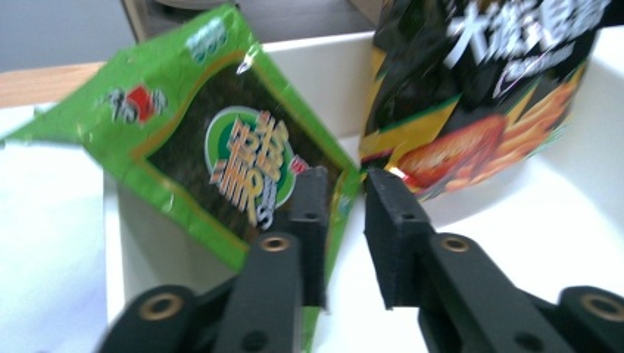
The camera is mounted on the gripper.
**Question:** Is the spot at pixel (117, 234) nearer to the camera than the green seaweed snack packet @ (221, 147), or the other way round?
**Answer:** That would be the spot at pixel (117, 234).

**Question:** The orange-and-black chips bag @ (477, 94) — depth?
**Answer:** Roughly 0.140 meters from the viewpoint.

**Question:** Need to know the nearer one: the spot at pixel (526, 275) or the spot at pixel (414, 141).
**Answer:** Looks like the spot at pixel (414, 141).

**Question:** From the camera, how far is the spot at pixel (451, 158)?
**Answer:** It's 0.159 meters away.

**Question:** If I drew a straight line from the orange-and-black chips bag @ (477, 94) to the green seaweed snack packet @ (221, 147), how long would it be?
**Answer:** 0.114 meters

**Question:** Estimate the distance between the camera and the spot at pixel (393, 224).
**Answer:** About 0.077 meters from the camera.

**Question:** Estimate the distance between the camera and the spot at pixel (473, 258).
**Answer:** Roughly 0.065 meters from the viewpoint.

